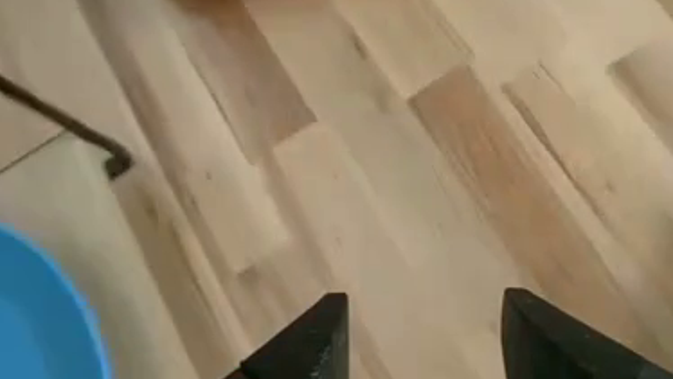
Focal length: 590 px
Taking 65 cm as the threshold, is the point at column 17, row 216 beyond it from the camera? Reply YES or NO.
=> NO.
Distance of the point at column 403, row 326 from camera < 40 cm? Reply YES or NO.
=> YES.
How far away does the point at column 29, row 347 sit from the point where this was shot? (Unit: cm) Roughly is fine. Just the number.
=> 27
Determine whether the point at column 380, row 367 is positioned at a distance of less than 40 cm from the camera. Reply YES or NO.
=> YES.
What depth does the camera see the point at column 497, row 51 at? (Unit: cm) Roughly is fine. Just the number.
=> 30
